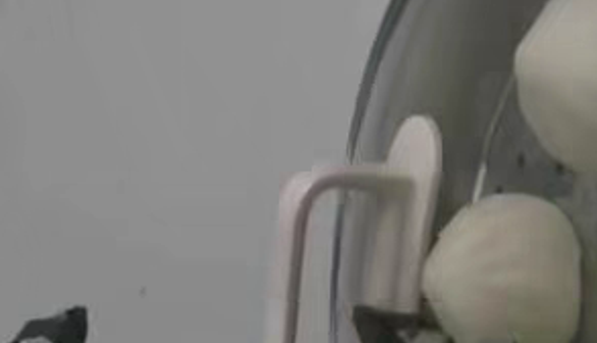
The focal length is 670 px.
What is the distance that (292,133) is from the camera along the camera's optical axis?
552 millimetres

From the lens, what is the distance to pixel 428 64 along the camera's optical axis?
1.092 feet

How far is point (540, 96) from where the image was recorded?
0.249 metres

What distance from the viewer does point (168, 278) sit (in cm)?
54.4

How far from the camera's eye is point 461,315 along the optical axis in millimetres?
298

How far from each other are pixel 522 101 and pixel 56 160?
37.4cm

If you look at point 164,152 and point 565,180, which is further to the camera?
point 164,152

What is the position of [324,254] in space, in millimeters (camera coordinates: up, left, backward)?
(-68, -19, -563)

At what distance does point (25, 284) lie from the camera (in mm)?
519

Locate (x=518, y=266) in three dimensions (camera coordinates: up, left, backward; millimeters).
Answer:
(-38, -86, -285)

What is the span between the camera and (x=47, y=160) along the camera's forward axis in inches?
20.14

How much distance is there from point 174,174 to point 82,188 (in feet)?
0.246

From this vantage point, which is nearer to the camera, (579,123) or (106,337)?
(579,123)

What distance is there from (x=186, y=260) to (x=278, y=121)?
0.446 ft

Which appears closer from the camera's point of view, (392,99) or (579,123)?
(579,123)

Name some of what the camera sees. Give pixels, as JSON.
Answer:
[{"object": "glass", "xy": [457, 5]}]

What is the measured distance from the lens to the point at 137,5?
514 mm

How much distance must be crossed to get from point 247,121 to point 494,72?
0.820 ft
